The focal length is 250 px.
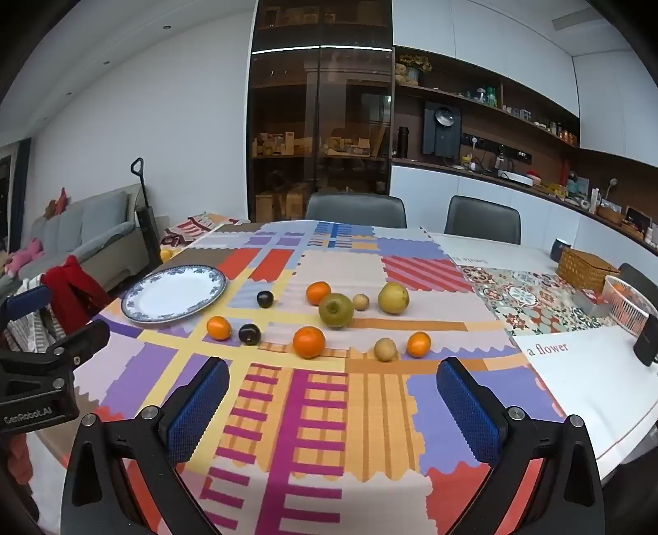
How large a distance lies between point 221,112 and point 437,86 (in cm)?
155.0

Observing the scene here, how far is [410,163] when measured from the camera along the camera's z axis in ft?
3.890

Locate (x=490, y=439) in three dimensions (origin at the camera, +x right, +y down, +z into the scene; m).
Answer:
(0.049, 0.048, 0.057)

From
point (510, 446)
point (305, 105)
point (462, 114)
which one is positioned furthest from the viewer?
point (462, 114)

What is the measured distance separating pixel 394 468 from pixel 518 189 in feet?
5.349

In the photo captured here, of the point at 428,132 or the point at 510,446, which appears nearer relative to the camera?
the point at 510,446

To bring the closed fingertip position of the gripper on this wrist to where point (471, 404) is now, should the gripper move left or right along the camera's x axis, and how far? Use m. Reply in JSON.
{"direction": "right", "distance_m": 0.047}

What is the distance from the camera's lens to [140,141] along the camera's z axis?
1.466 meters

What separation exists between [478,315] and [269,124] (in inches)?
60.67

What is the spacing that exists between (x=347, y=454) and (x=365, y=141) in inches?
61.04

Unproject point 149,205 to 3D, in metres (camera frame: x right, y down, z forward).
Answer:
(-1.630, -0.689, 1.738)

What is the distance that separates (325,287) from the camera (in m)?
0.401

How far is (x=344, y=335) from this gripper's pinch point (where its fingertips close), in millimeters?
221

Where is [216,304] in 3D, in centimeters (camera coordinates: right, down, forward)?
(-19.8, 3.6, 39.8)

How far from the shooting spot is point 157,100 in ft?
4.314

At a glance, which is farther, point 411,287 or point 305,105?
point 305,105

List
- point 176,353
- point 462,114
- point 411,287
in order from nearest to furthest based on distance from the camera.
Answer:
point 176,353 < point 411,287 < point 462,114

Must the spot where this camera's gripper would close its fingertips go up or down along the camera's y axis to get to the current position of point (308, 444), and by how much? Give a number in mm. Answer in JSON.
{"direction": "down", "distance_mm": 112}

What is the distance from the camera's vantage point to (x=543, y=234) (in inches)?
49.39

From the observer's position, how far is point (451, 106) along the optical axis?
1258 mm

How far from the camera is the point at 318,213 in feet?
2.939

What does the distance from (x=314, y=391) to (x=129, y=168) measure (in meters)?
2.557

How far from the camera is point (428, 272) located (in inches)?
21.43

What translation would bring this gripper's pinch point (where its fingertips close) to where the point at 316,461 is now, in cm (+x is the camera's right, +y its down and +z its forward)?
(-1.6, 12.1, 5.6)

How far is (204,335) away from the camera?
32.6cm

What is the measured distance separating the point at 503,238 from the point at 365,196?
639 mm

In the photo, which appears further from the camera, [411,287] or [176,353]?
[411,287]
